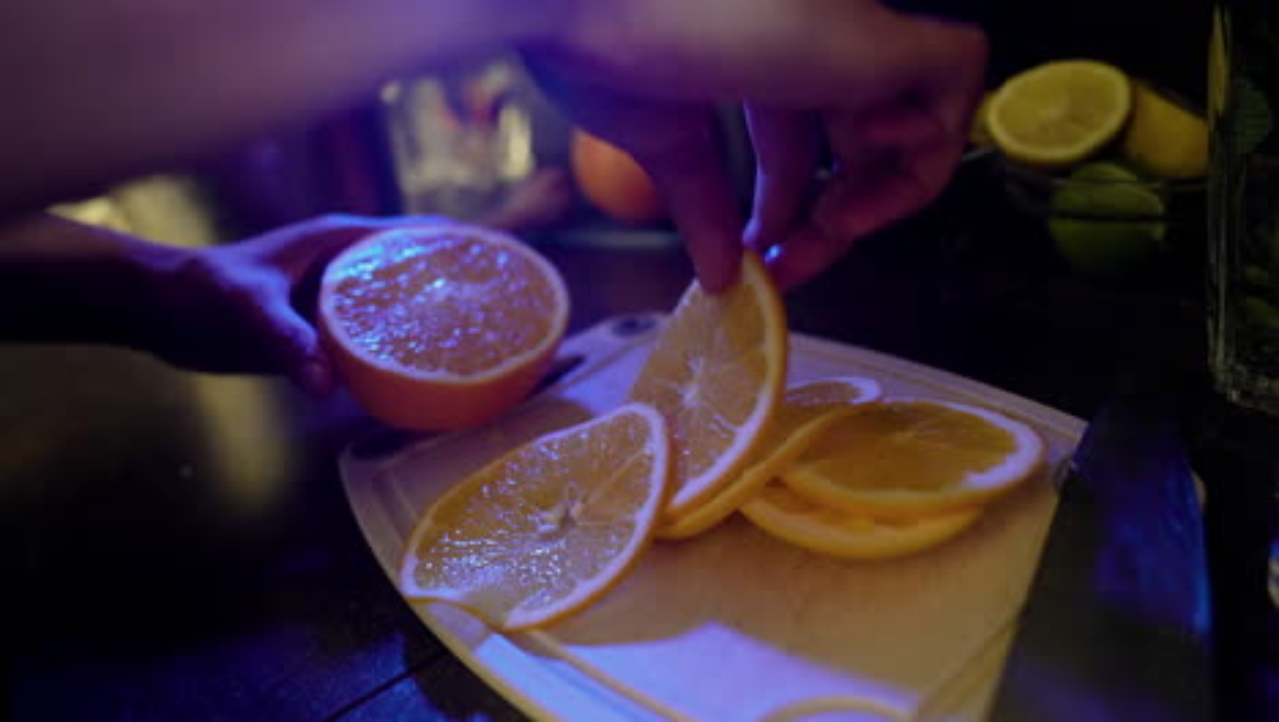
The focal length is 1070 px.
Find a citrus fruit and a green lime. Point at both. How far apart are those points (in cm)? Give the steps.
Citrus fruit: pixel (545, 523), depth ≈ 31.2 cm
Green lime: pixel (1108, 220), depth ≈ 39.9 cm
Offset across the image ≈ 22.5 cm
Depth offset = 39.9 - 31.2 = 8.7 cm
Straight-line distance = sqrt(offset across the image^2 + depth offset^2) = sqrt(22.5^2 + 8.7^2) = 24.1 cm
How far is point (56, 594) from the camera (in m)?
0.334
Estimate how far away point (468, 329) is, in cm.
37.3
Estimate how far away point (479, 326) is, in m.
0.375
